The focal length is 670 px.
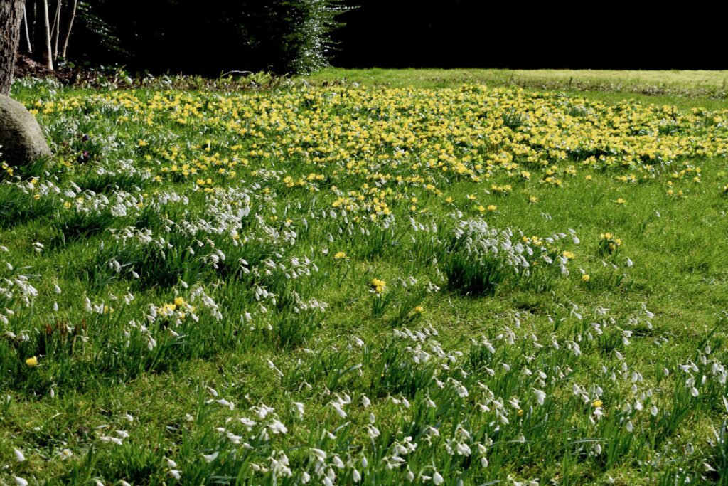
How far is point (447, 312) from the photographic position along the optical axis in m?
4.17

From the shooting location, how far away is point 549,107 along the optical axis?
11844mm

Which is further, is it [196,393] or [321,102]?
[321,102]

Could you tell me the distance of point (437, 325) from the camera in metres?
3.99

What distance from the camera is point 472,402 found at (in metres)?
3.20

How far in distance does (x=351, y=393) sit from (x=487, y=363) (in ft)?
2.30

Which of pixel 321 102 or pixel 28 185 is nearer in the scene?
pixel 28 185

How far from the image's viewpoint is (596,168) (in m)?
7.98

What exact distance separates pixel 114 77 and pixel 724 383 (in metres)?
10.6

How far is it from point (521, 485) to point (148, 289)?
2421 mm

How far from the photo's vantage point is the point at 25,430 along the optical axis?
2.70m

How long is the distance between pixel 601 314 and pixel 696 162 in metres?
5.29

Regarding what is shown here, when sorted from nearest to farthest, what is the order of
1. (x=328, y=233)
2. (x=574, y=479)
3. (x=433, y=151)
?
(x=574, y=479), (x=328, y=233), (x=433, y=151)

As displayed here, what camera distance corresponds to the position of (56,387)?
2943mm

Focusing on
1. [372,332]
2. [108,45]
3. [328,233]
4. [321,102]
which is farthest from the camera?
[108,45]

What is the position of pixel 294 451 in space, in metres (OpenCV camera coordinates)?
(-0.28, 0.84, 2.70)

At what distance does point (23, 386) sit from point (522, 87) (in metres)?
14.2

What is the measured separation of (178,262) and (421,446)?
2.02 m

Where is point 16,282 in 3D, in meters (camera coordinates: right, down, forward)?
(-1.70, 0.19, 3.27)

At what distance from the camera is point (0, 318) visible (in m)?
3.15

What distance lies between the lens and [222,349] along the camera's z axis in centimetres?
339

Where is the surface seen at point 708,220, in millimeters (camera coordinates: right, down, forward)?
(3232, -213, 6258)

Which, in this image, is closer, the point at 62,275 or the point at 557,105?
the point at 62,275
